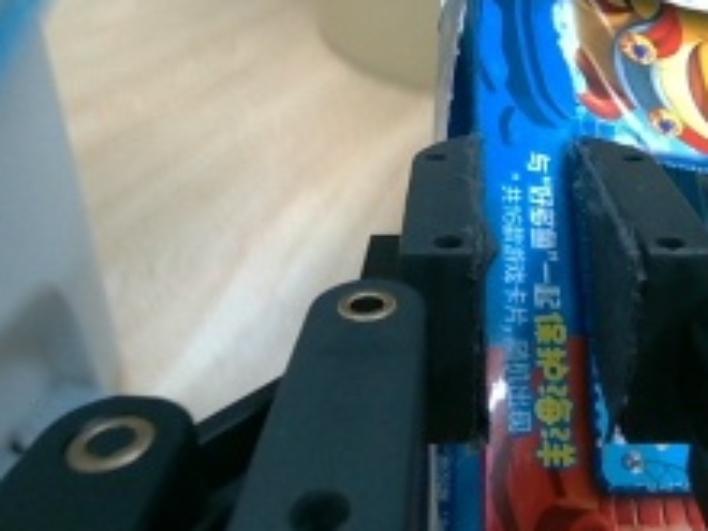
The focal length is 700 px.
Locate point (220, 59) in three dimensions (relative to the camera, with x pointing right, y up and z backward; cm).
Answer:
(-6.1, 9.7, -33.7)

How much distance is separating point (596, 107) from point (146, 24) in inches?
10.55

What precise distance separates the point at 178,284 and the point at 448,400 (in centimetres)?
16.8

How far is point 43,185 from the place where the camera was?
0.478 feet

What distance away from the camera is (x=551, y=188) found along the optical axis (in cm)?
13.1

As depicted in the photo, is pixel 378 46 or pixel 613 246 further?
pixel 378 46

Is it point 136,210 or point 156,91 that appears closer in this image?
point 136,210

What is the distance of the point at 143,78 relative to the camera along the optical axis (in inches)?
12.63

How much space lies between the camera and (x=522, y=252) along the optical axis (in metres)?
0.118

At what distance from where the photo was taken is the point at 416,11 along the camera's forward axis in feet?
0.963

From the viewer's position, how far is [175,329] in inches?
9.02

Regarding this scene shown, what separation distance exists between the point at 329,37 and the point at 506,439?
0.915ft

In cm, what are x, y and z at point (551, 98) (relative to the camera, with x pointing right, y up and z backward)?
(4.5, 3.8, -15.3)

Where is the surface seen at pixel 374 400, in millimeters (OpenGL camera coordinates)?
(2, -12, -64)

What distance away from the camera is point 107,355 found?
19.7 cm

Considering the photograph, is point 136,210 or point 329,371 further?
point 136,210

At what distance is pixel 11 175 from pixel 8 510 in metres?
0.089

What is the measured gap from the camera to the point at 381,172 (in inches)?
11.25

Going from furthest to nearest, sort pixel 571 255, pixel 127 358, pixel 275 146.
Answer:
pixel 275 146 → pixel 127 358 → pixel 571 255

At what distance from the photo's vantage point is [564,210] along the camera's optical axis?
127mm

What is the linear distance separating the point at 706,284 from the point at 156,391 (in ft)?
0.562

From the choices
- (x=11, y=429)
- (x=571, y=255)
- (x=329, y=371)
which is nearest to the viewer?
(x=329, y=371)
